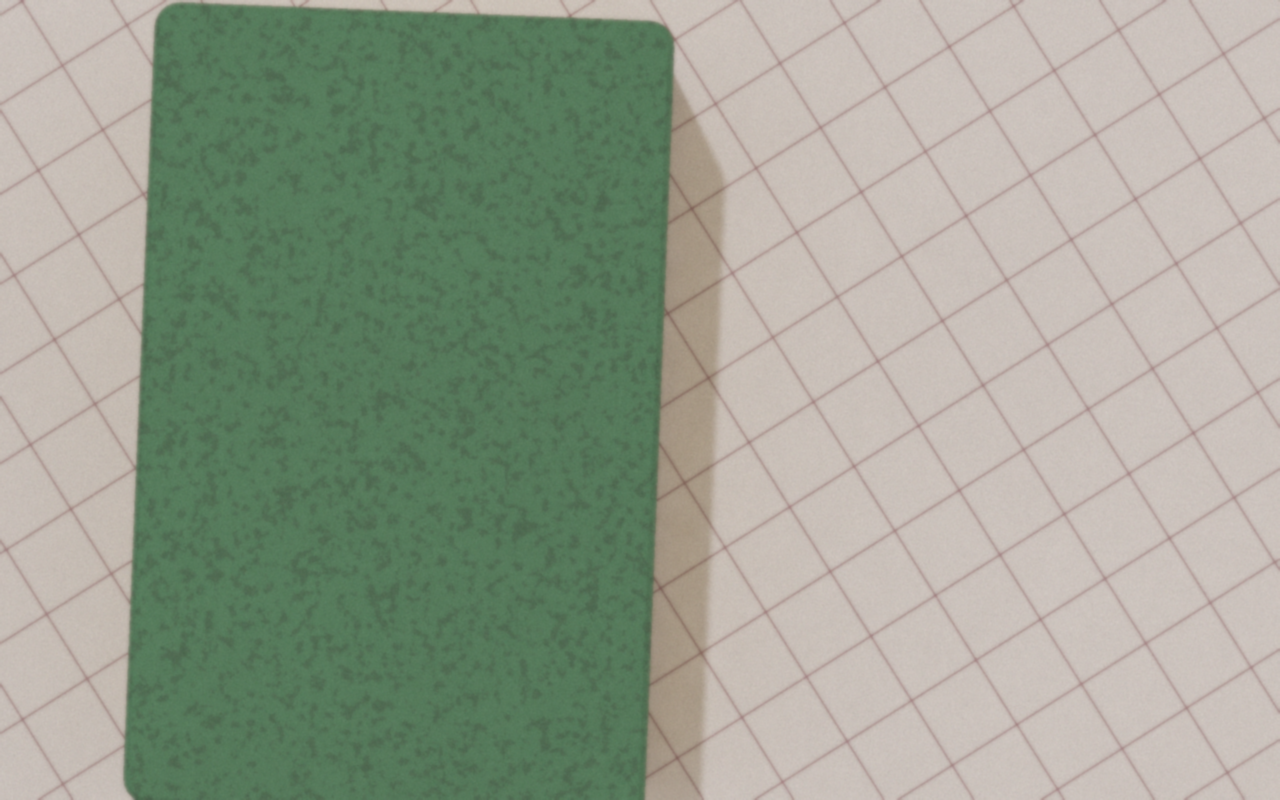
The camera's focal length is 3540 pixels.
Question: What's the distance from my viewpoint to the sponge at (x=398, y=405)?
Answer: About 49.7 cm

Question: Tell me the distance from the camera to the spot at (x=193, y=101).
Answer: About 49.8 cm

Question: Let me know the depth of the spot at (x=692, y=251).
Answer: About 53.8 cm

Question: Depth of the spot at (x=952, y=722) from the viewer?
Answer: About 53.7 cm

